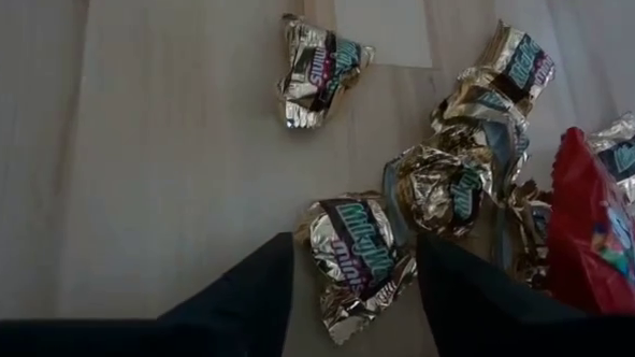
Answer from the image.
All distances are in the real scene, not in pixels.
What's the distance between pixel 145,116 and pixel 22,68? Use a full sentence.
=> As the crow flies, pixel 145,116 to pixel 22,68 is 42 mm.
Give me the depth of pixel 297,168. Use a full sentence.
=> The distance from the camera to pixel 297,168 is 125 mm.
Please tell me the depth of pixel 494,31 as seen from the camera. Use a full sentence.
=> The camera sees pixel 494,31 at a depth of 165 mm.
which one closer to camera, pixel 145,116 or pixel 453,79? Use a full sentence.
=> Depth-wise, of pixel 145,116 and pixel 453,79, the nearer is pixel 145,116.
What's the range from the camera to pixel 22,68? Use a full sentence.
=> From the viewpoint of this photo, pixel 22,68 is 114 mm away.
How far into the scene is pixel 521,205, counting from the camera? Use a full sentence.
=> Pixel 521,205 is at a depth of 121 mm.
